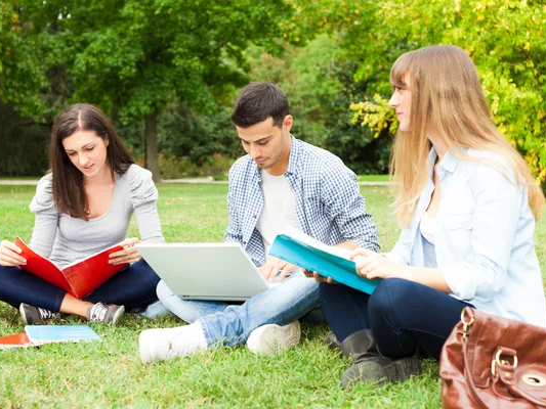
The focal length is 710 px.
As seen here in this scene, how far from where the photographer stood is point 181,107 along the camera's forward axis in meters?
27.8

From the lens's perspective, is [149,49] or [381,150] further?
[381,150]

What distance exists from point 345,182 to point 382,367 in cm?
114

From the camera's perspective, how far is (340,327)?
2.91m

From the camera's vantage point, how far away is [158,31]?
65.3 ft

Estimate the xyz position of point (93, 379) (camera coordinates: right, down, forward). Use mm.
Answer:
(-693, 679, 2724)

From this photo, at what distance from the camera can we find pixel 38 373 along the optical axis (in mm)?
2786

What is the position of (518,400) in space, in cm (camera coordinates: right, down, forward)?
(69, 55, 199)

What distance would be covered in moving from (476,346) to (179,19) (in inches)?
728

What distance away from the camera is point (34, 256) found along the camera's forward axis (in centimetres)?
340

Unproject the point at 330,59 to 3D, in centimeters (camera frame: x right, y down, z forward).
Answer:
(230, -580, 2841)

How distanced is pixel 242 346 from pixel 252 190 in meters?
0.85

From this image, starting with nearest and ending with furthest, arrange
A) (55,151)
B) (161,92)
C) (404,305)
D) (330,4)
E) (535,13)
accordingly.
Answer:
(404,305), (55,151), (535,13), (330,4), (161,92)

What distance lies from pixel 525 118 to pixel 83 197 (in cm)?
1050

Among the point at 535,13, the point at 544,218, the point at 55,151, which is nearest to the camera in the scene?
the point at 55,151

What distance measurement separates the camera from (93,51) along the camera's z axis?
1874 cm

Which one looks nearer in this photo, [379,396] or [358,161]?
[379,396]

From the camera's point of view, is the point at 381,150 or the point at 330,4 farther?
the point at 381,150

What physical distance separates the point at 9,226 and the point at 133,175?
5.10 meters

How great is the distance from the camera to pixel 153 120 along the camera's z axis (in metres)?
21.6

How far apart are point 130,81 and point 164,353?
18417mm

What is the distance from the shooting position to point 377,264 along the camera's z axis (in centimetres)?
245

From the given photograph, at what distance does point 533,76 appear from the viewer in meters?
12.8
